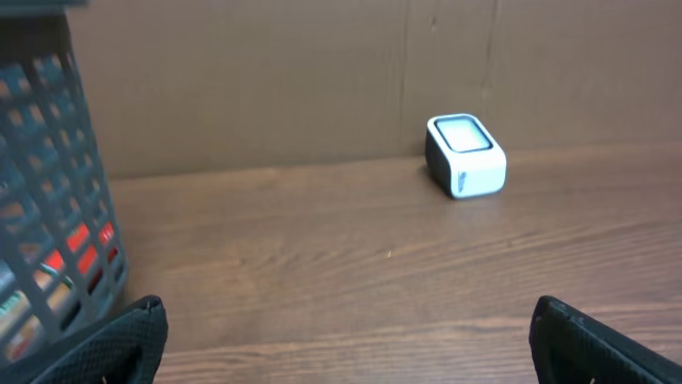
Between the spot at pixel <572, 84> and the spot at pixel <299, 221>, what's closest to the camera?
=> The spot at pixel <299, 221>.
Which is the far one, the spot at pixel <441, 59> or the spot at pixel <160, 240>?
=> The spot at pixel <441, 59>.
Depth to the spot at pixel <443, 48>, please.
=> 22 inches.
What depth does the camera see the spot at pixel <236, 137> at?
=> 24 inches.
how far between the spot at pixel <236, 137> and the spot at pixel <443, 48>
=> 15 inches.
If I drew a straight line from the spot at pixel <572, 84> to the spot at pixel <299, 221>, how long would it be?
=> 21 inches.
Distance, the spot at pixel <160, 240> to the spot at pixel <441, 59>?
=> 20 inches.
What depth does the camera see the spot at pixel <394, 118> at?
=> 24 inches.
